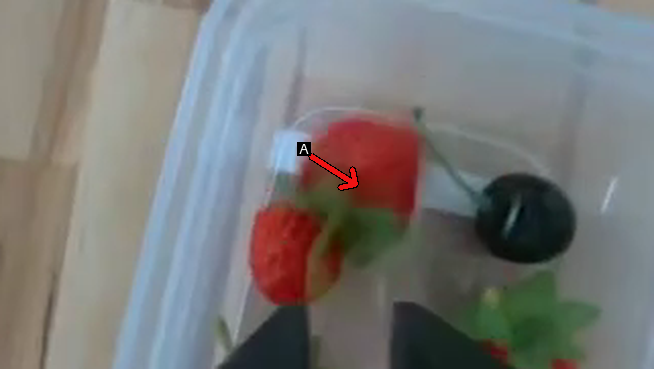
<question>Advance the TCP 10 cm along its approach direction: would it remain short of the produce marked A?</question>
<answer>no</answer>
